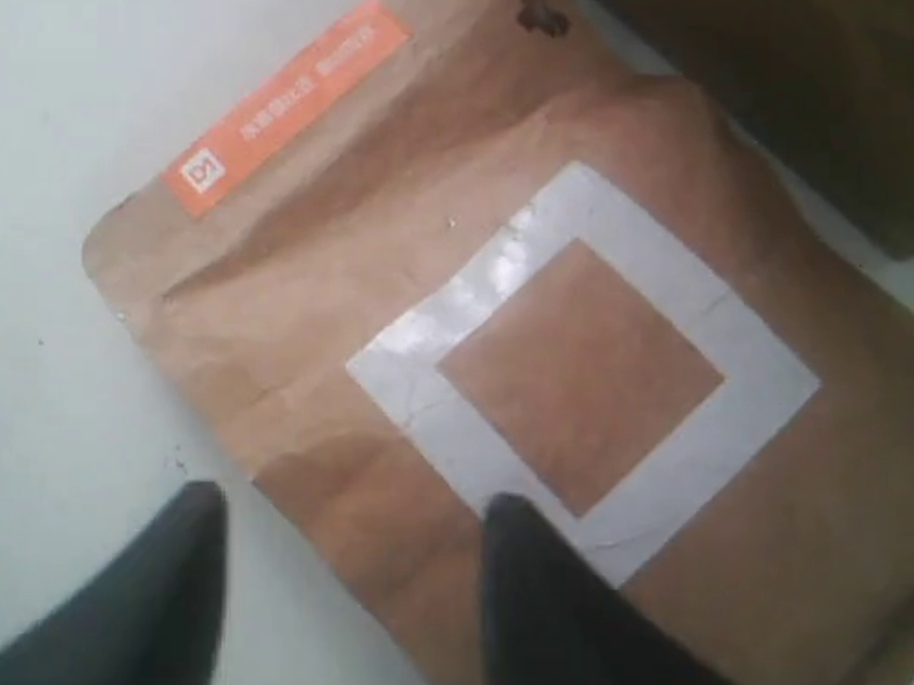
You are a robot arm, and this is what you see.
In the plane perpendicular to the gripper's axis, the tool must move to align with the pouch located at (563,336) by 1.6 in right and 0.3 in up.
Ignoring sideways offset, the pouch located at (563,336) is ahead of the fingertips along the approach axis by 2.4 in.
